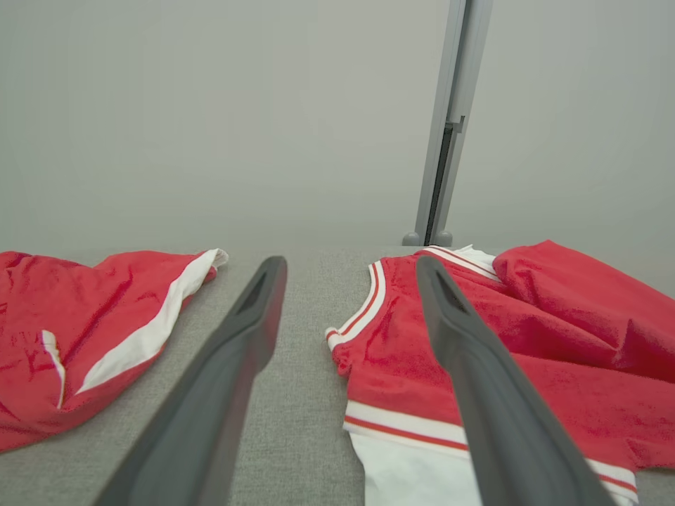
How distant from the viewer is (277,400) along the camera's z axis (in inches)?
9.13

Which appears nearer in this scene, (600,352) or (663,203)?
(600,352)

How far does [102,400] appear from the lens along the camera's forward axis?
8.53 inches

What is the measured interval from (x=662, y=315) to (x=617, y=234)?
713 mm

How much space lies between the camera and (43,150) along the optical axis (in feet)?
2.400

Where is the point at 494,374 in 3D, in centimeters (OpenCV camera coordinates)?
(3.2, 2.4, 6.5)

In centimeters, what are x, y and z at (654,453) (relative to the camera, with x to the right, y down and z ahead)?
(20.3, 12.9, 18.9)

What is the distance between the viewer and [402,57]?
2.153 ft

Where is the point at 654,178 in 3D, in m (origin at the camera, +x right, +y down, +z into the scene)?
(0.784, -0.188, 0.768)

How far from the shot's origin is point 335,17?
629 millimetres

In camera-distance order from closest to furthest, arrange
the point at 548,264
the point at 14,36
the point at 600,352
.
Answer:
the point at 600,352 < the point at 548,264 < the point at 14,36

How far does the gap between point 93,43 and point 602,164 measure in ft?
3.590

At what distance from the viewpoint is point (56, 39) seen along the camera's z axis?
0.644 metres

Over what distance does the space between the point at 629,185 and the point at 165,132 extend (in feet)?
3.522

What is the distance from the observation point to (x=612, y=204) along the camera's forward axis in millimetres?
800

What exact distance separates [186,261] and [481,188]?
0.671 metres

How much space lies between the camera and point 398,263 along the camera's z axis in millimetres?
397

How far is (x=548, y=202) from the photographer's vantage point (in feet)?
2.623

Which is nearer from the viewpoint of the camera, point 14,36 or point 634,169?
point 14,36

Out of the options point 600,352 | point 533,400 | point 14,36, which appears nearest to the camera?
point 533,400

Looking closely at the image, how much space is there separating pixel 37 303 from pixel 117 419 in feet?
0.445

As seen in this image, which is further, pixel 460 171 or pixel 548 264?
pixel 460 171

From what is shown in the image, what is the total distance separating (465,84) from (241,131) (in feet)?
1.537
